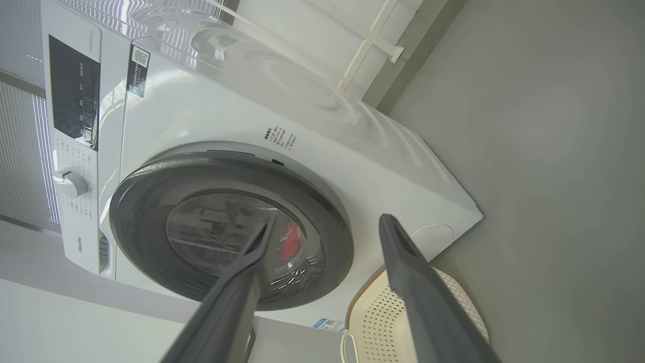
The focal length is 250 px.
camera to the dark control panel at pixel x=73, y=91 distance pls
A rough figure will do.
14 in.

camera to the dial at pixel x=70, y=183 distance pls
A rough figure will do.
17 in.

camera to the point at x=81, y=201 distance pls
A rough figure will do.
18 in.

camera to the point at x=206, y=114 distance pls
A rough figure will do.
15 in.

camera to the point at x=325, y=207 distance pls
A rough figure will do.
17 in.

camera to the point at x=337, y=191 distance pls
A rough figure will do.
18 in.

